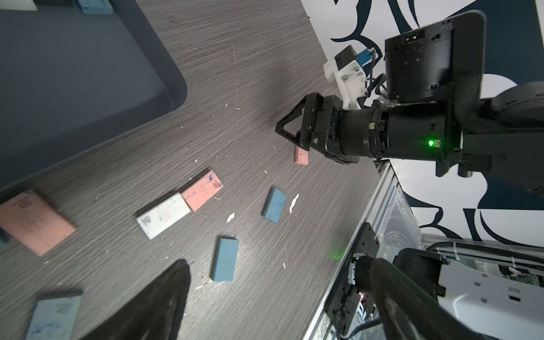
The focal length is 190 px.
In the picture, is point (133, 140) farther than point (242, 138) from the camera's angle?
No

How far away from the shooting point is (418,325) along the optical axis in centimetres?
6.5

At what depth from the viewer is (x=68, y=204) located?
16.5 centimetres

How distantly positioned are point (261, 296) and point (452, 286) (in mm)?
245

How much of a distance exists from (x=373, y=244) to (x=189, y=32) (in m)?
0.516

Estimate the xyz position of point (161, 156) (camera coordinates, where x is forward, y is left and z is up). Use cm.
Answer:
(21.4, 13.0, 0.8)

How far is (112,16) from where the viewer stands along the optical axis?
203mm

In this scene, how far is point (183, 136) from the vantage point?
232 millimetres

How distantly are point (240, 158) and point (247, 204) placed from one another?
63mm

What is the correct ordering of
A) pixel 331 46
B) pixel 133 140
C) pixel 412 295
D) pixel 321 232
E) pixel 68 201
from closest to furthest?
pixel 412 295 → pixel 68 201 → pixel 133 140 → pixel 321 232 → pixel 331 46

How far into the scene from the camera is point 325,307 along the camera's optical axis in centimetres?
33.2

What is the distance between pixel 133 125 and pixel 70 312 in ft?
0.517

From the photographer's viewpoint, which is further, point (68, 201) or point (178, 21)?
point (178, 21)

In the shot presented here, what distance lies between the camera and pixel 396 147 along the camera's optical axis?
0.600 feet

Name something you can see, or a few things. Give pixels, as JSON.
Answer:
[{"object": "blue eraser", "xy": [93, 6]}]

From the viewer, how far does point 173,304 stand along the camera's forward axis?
0.084 meters

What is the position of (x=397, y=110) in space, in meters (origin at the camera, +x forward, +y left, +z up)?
(0.183, -0.116, 0.048)

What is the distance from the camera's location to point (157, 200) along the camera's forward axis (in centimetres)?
20.6
